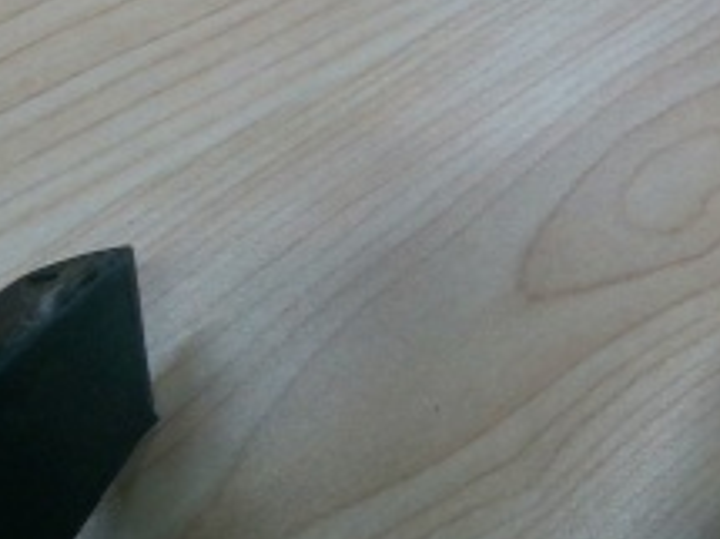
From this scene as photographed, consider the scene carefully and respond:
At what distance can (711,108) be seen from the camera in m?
0.117

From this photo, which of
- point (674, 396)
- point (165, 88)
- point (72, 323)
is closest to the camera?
point (72, 323)

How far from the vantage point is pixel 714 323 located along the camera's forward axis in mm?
103

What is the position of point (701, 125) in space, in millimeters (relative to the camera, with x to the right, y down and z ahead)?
(57, -24, 116)

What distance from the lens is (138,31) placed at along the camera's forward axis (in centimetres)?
13.1

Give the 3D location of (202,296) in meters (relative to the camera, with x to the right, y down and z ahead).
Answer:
(-0.023, 0.004, 0.111)

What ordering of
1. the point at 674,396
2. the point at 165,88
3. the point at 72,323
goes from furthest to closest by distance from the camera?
the point at 165,88, the point at 674,396, the point at 72,323

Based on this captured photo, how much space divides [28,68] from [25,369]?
7.8 cm

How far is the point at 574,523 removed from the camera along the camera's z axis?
0.094 meters

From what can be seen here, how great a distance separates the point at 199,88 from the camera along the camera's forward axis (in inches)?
4.94

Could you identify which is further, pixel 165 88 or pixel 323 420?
pixel 165 88

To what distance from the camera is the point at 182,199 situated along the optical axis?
0.117m

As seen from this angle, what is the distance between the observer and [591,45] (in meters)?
0.124

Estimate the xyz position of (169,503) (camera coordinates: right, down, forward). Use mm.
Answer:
(-25, 31, 99)

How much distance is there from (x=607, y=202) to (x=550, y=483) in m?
0.045

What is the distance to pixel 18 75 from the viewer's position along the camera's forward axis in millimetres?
128

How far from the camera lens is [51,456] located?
0.073 m

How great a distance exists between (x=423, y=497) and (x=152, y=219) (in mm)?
59

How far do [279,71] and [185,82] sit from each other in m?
0.016

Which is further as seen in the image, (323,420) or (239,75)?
(239,75)

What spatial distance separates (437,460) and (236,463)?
2.7 cm

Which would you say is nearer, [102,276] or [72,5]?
[102,276]

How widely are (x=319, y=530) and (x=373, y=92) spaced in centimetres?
7.0
